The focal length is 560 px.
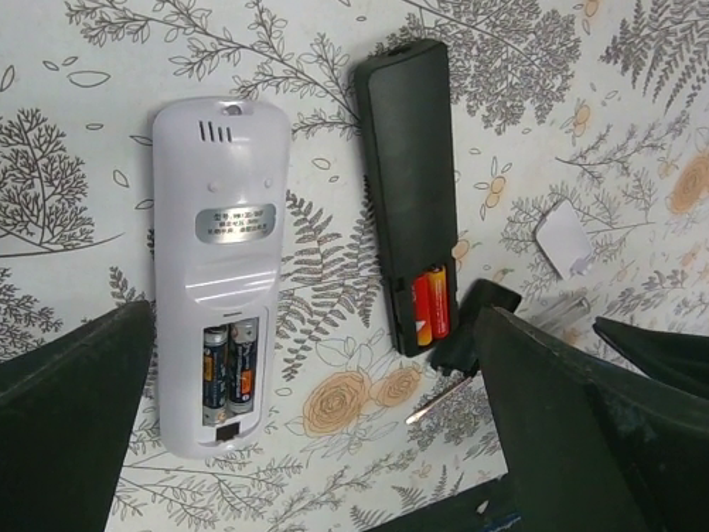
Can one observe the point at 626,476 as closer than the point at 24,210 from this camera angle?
Yes

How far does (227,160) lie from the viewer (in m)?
0.167

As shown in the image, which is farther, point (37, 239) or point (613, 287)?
point (613, 287)

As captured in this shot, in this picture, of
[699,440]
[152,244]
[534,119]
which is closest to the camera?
[699,440]

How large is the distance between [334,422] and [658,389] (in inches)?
8.36

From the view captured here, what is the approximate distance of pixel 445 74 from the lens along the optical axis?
208mm

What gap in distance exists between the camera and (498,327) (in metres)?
0.136

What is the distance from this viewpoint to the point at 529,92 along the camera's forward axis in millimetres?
257

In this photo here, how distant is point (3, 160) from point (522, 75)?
0.209m

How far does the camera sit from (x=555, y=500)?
104mm

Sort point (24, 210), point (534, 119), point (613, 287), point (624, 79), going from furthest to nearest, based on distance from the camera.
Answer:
1. point (613, 287)
2. point (624, 79)
3. point (534, 119)
4. point (24, 210)

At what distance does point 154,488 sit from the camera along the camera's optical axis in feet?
0.782

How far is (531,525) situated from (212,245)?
4.64 inches

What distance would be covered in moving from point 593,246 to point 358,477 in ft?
0.658

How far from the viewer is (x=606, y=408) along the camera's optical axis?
87mm

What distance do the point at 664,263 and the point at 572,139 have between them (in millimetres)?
186

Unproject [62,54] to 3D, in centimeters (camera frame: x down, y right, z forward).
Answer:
(-5.9, -8.1, 14.6)

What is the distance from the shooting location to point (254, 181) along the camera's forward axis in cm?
17.3

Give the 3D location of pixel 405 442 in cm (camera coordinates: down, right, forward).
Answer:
(10.4, 3.0, 33.5)

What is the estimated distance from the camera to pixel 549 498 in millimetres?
107

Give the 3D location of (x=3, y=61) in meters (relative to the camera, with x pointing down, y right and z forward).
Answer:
(-0.054, -0.093, 0.139)

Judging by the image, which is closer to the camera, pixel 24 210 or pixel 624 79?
pixel 24 210

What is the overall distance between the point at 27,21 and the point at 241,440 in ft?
0.540
